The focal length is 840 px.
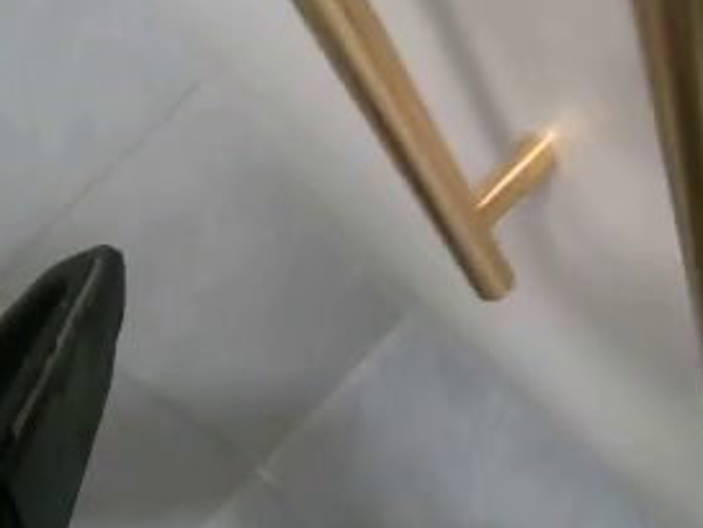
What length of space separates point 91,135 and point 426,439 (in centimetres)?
43.5

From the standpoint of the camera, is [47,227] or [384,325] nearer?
[47,227]

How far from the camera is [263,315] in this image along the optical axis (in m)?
0.78

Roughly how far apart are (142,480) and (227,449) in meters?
0.09

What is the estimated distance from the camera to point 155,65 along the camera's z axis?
1.925 ft

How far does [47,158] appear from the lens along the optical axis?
58.5cm

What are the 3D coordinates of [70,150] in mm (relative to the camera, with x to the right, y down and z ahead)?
(-192, -77, 590)

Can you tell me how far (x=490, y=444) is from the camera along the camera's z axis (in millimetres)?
792

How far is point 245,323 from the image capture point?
0.77m

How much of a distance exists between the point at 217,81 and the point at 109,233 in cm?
14.0

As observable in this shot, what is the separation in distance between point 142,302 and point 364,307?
0.782 ft

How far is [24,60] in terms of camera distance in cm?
53.9

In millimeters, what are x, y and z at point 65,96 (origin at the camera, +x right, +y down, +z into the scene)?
(-188, -110, 567)

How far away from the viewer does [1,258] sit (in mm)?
608

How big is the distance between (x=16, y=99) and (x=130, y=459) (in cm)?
37.6

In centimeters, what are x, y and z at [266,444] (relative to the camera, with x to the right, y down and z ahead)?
(-8.9, 19.1, 88.9)

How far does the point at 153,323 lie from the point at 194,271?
5.7cm

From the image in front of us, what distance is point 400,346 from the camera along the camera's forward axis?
2.911 ft

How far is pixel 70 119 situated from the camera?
1.895ft
